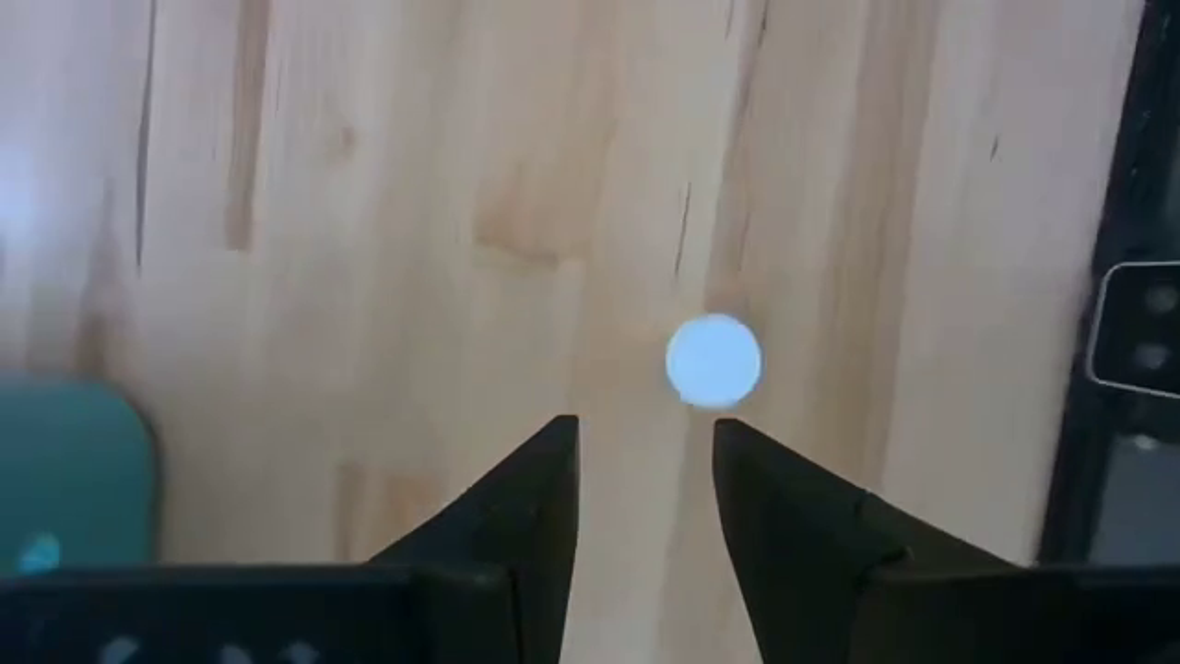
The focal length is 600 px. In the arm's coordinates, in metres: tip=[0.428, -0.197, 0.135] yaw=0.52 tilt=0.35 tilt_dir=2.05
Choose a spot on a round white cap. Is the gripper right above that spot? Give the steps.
Round white cap: at (714, 360)
Going straight down, the gripper lands at: (619, 386)
Offset right in the image ≈ 0.024 m
Offset up in the image ≈ 0.013 m
Image right, in the arm's axes = (cos(yaw), sin(yaw)) = (cos(0.52), sin(0.52)) = (0.868, 0.497)
Image up, in the arm's axes = (-sin(yaw), cos(yaw)) = (-0.497, 0.868)
Move = offset right × image right + offset up × image up = 0.024 × (0.868, 0.497) + 0.013 × (-0.497, 0.868) = (0.014, 0.023) m
Target = tip + move = (0.428, -0.197) + (0.014, 0.023) = (0.442, -0.174) m
Distance to move = √(0.014² + 0.023²) = 0.027 m
Lined up (within 0.02 m)? 0.027 ≥ 0.02, so no
